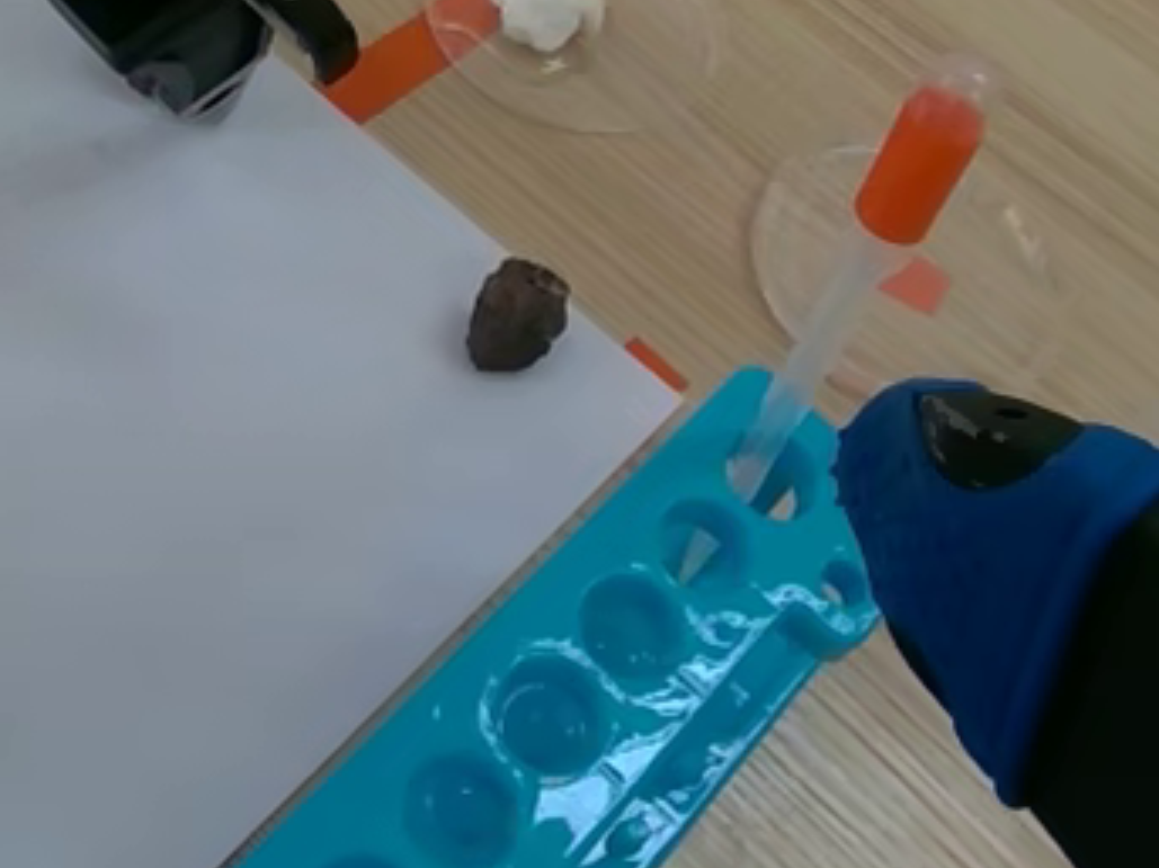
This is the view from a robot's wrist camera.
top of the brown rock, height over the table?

It reaches 2.1cm.

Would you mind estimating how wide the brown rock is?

That'd be about 2.3cm.

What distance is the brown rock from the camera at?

Looks like 32.3cm.

